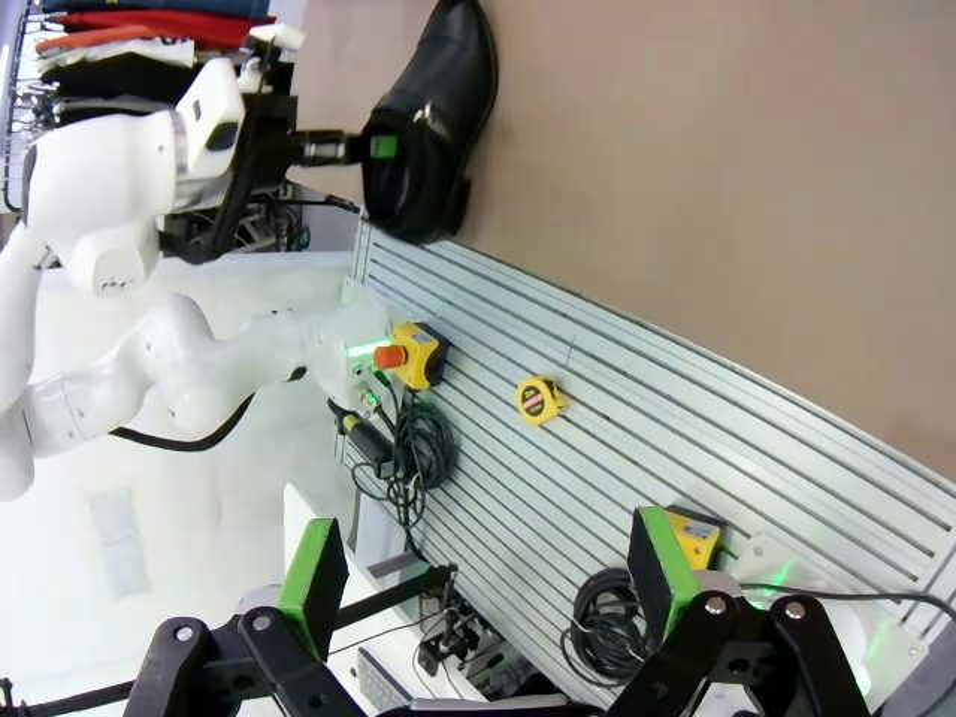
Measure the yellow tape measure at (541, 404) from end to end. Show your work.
Actual size ≈ 6.0 cm
Edge pixels: (528, 378), (550, 421)
Apparent size = sqrt((550 - 528)^2 + (421 - 378)^2) = 48 px
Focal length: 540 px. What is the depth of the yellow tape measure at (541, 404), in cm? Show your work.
Distance from the camera = focal length * actual size / apparent size = 540 * 6.0 / 48 = 67.5 cm
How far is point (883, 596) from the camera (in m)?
0.381
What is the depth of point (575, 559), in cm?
69.4
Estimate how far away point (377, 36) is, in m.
0.631
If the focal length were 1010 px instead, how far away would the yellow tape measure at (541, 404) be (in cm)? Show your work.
Distance from the camera = focal length * actual size / apparent size = 1010 * 6.0 / 48 = 126.2 cm
